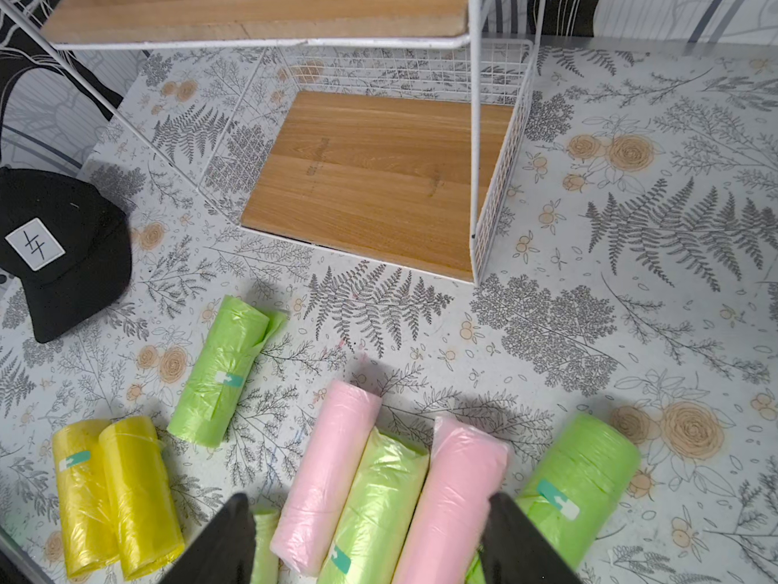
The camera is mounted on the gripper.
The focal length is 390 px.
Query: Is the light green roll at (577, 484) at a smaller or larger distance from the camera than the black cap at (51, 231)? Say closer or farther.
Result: Closer.
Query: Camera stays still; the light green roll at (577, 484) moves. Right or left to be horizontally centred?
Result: Left.
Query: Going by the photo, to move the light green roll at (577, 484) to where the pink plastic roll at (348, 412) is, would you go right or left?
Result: Left.
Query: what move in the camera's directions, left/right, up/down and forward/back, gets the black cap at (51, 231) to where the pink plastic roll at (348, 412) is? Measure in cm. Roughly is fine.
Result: 38 cm right / 17 cm down / 16 cm back.
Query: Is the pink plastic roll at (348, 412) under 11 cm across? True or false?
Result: True.
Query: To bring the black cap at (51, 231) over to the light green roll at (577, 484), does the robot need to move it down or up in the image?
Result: Down.
